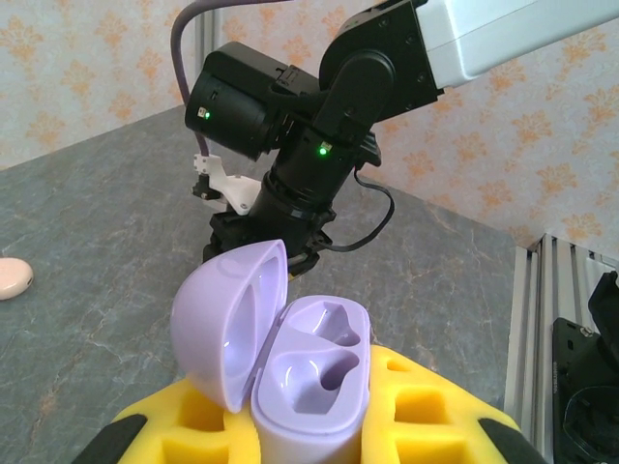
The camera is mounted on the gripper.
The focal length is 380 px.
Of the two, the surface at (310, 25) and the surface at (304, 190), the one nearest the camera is the surface at (304, 190).
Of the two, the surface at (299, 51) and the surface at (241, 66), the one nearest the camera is the surface at (241, 66).
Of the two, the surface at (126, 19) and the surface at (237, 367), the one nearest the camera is the surface at (237, 367).
